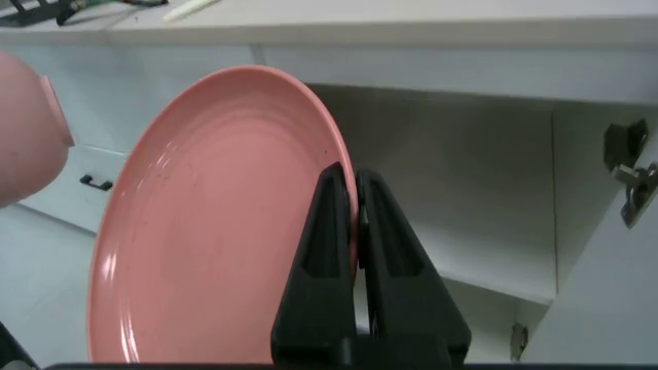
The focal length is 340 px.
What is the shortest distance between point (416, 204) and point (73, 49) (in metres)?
0.596

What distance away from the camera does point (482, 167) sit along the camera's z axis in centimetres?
63.6

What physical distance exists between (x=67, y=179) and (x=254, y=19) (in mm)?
894

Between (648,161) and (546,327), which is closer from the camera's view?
(648,161)

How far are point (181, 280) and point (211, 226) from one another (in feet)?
0.103

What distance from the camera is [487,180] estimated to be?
610 mm

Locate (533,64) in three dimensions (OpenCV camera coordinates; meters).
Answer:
(0.156, -0.091, 0.248)

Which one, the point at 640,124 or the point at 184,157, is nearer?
the point at 184,157

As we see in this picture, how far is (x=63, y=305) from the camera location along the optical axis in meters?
1.097

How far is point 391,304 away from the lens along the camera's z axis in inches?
2.84

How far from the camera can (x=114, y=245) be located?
0.181 meters

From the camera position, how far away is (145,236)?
0.181m

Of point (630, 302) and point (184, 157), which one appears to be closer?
point (184, 157)

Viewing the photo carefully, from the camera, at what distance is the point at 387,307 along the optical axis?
0.072 meters

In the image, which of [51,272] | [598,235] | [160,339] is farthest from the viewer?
[51,272]

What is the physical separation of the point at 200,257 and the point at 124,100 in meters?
0.478

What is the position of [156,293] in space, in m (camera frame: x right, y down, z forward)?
(-0.087, 0.056, 0.172)

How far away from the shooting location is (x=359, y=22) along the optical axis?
27.4cm

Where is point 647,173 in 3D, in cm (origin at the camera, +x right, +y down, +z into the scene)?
(25.2, -1.0, 25.8)

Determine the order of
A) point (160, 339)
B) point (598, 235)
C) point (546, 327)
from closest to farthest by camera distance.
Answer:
point (160, 339) → point (598, 235) → point (546, 327)

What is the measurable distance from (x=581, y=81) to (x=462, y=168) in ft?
1.342

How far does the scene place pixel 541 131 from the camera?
679 mm

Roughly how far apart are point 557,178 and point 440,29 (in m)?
0.442
